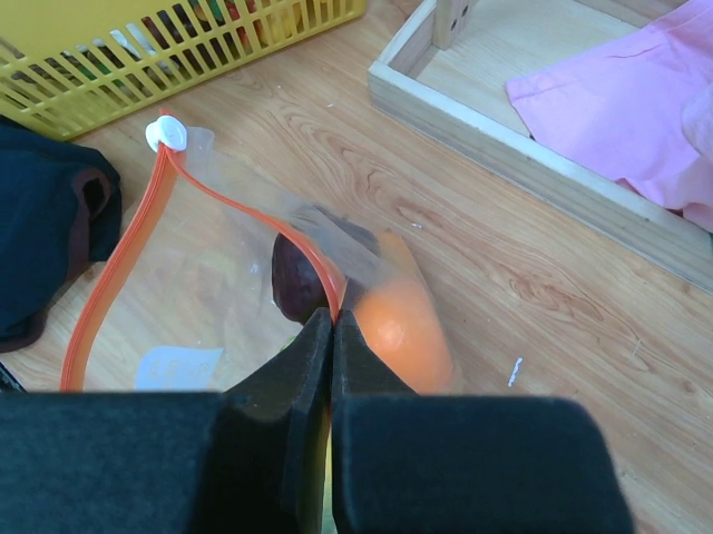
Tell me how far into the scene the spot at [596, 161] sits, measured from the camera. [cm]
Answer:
40.2 cm
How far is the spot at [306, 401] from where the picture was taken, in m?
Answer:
0.074 m
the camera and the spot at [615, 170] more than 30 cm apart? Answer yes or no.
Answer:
yes
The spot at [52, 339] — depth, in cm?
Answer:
41.8 cm
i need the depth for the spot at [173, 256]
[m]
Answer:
0.431 m
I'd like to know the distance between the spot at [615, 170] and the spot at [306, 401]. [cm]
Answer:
42.1 cm
